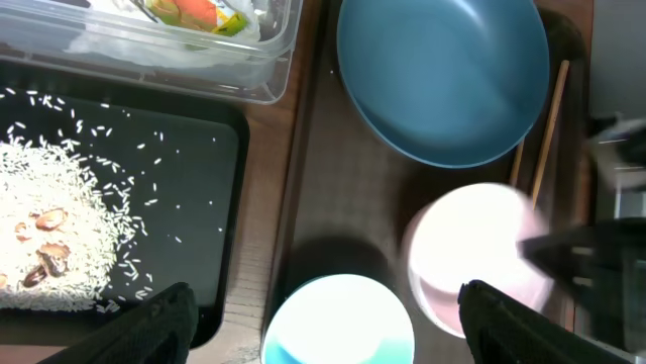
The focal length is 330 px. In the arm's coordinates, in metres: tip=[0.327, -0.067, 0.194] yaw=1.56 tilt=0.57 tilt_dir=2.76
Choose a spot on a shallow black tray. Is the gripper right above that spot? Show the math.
Shallow black tray: pixel (202, 162)
Spot straight below the gripper: (273, 235)
Error right in the picture ≈ -0.062 m
Error up in the picture ≈ 0.063 m
Picture right, in the arm's axes = (cos(yaw), sin(yaw)) = (cos(1.56), sin(1.56)) = (0.011, 1.000)
Picture up, in the arm's axes = (-sin(yaw), cos(yaw)) = (-1.000, 0.011)
Move = error right × picture right + error up × picture up = -0.062 × (0.011, 1.000) + 0.063 × (-1.000, 0.011) = (-0.064, -0.061) m
New position = tip + move = (0.327, -0.067) + (-0.064, -0.061) = (0.263, -0.128) m
Length of the move = √((-0.064)² + (-0.061)²) = 0.088 m
Lined up (within 0.02 m)? 0.088 ≥ 0.02, so no
